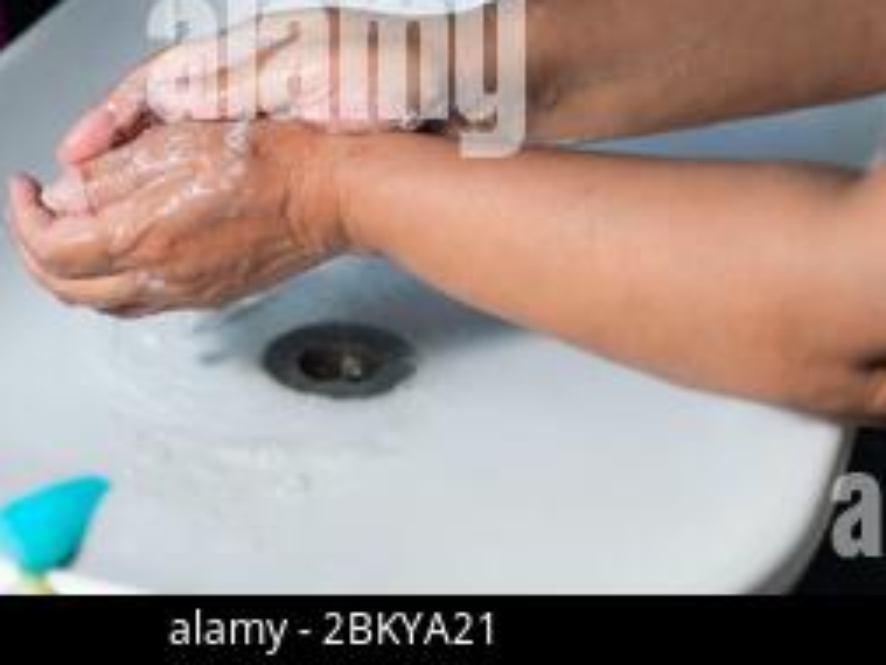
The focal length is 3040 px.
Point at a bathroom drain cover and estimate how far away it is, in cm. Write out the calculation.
Position in the image: (341, 358)
Opposite edges: (267, 358), (411, 362)
Apparent span = sqrt((411 - 267)^2 + (362 - 358)^2) = 144 px
Real span ≈ 6.6 cm
Distance from the camera = focal length * real span / apparent span = 3040 * 6.6 / 144 = 139.3 cm
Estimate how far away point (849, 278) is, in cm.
113.5
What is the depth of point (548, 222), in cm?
119.3
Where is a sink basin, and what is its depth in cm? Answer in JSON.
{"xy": [190, 400], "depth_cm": 136.2}
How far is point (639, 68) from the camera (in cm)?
141.5
